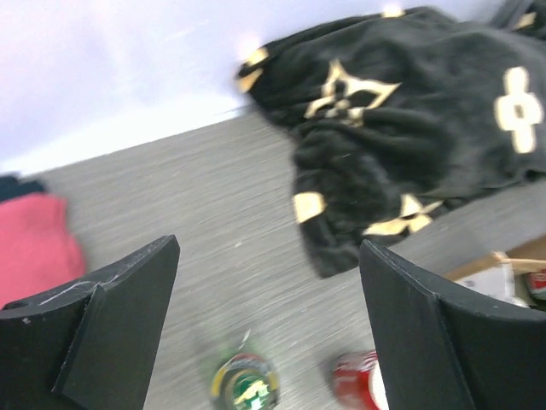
**Work out which of the green bottle at (245, 383) and point (169, 187) is closer to the camera.**
That's the green bottle at (245, 383).

**Work out which of point (117, 224) and point (527, 208) is closer to the camera.**
That's point (117, 224).

**Work out which of point (502, 84) and point (431, 352) is closer to the camera.**
That's point (431, 352).

